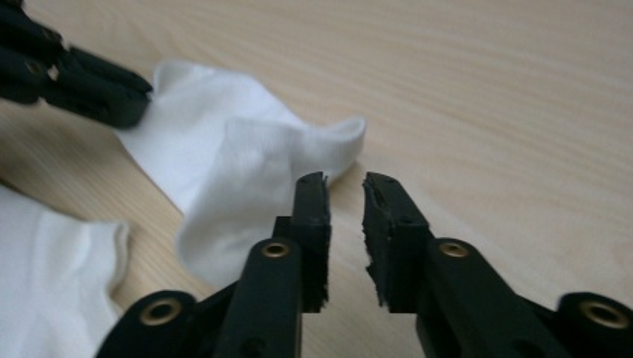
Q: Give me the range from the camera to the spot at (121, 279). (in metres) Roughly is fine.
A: Somewhere near 0.15 m.
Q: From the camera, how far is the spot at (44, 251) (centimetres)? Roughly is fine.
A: Its depth is about 16 cm.
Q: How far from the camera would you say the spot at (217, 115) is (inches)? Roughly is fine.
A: 7 in or so.
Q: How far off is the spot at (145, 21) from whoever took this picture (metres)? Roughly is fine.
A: The camera is 0.27 m from the spot at (145, 21).
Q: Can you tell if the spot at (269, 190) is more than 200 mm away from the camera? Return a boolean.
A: false
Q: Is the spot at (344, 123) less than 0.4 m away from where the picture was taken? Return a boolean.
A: true
